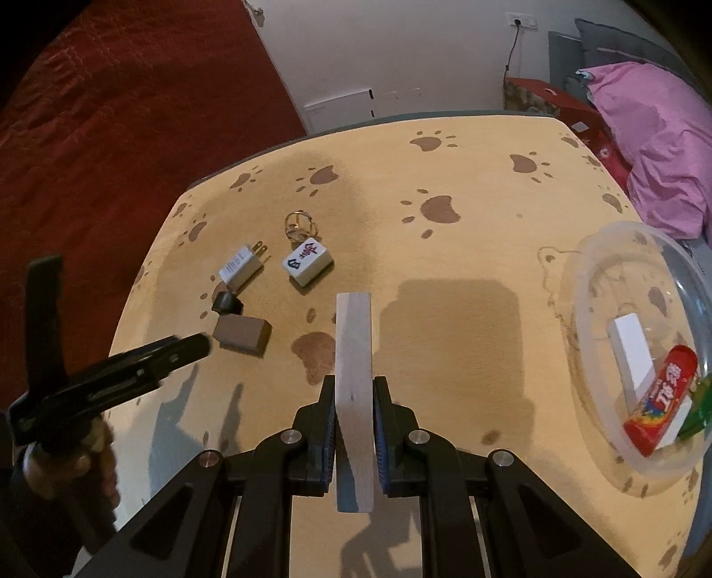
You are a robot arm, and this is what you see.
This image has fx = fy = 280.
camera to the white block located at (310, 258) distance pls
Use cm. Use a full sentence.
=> Along the camera's viewing axis, the white block located at (310, 258) is 23.9 cm out.
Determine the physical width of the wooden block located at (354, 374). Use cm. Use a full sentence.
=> The span of the wooden block located at (354, 374) from edge to edge is 1.4 cm.
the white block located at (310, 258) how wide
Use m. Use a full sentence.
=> A gripper closing on the white block located at (310, 258) needs an opening of about 0.039 m.
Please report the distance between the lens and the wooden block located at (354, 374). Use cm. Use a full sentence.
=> The estimated depth of the wooden block located at (354, 374) from the camera is 10.2 cm.
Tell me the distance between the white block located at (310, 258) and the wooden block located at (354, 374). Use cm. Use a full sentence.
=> The straight-line distance between the white block located at (310, 258) and the wooden block located at (354, 374) is 16.0 cm.
